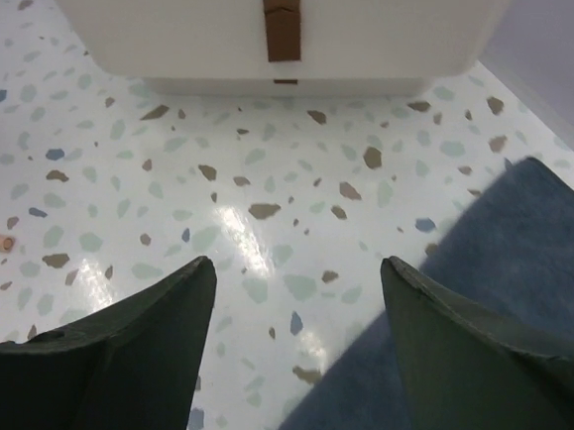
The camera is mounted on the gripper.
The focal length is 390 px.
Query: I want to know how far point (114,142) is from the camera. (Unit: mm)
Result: Its depth is about 341 millimeters.
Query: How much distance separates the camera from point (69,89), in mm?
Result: The depth is 364 millimeters.
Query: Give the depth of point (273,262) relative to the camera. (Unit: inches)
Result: Around 11.7 inches.
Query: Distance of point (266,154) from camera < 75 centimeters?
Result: yes
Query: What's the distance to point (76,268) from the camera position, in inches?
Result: Depth: 11.8 inches.
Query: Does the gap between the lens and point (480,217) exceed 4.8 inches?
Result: yes
